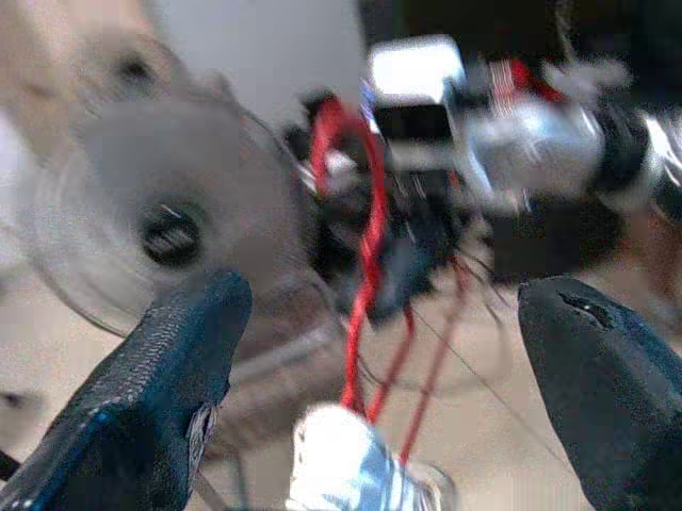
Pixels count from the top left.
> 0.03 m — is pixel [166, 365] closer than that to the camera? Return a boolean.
false
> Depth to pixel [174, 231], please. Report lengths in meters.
0.697
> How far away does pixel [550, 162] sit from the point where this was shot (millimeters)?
267
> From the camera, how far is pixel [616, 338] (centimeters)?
7.0
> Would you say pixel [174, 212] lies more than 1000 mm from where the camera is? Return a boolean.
false
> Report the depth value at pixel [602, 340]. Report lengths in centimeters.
7.1
